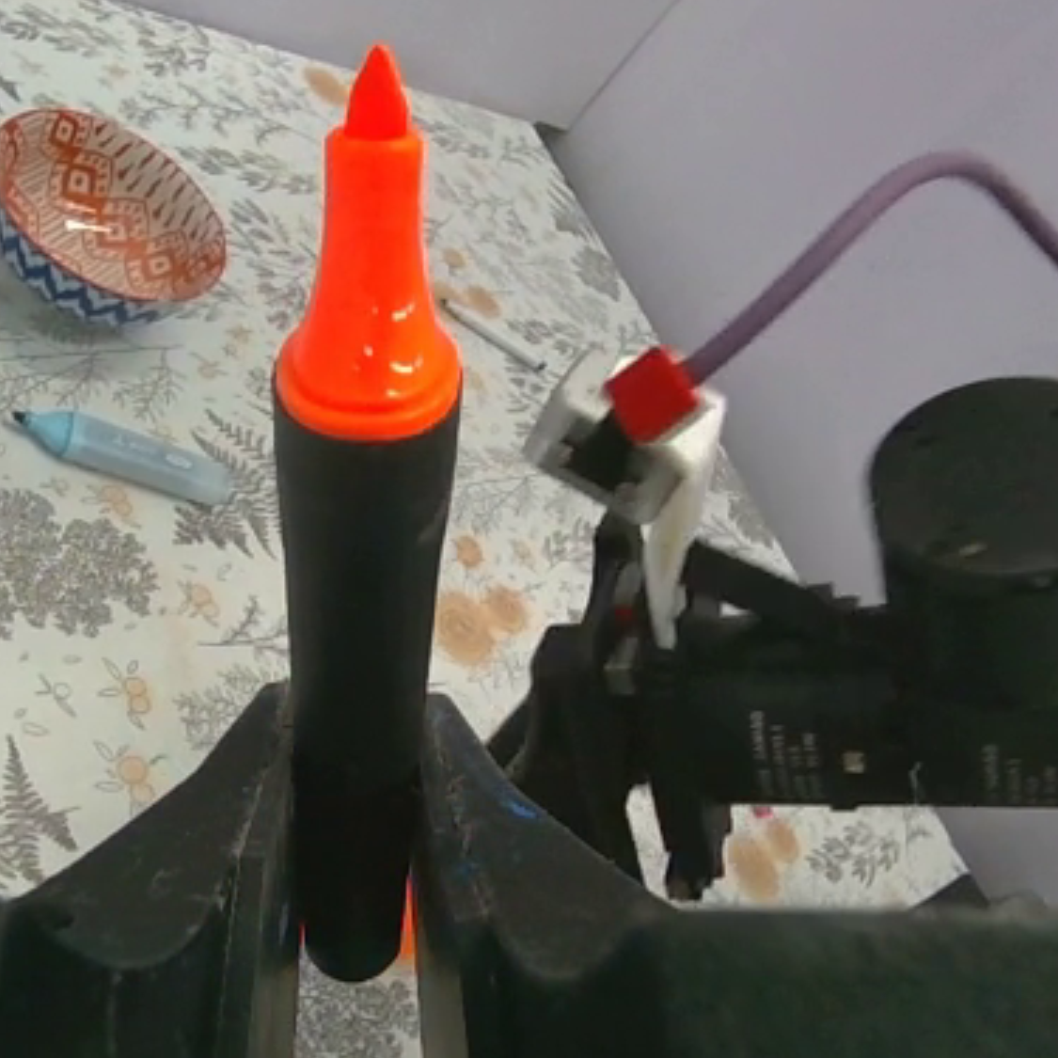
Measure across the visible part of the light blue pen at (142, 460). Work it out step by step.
True span ≈ 10.2 cm
Endpoints: (12, 417), (229, 489)
Span in pixels = √((229 − 12)² + (489 − 417)²) = 229 px
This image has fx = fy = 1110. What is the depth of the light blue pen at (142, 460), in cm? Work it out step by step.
Distance = focal length × true span ÷ span in pixels = 1110 × 10.2 ÷ 229 = 49.4 cm
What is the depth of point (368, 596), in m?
0.100
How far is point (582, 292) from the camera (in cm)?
87.0
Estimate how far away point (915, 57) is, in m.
0.790
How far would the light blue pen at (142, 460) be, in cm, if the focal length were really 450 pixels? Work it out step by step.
Distance = focal length × true span ÷ span in pixels = 450 × 10.2 ÷ 229 = 20.0 cm
